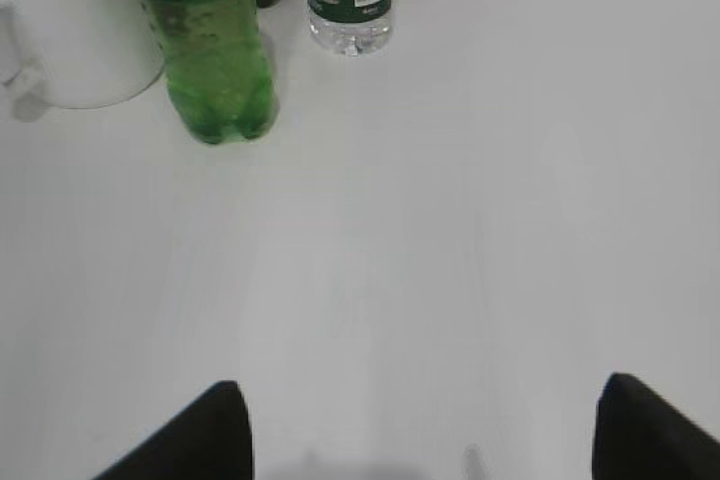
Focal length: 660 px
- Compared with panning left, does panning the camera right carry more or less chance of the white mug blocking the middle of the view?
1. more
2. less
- 2
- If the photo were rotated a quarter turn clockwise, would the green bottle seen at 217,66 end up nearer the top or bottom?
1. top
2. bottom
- 1
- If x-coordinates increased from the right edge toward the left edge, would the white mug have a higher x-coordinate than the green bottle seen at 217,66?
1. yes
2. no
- 1
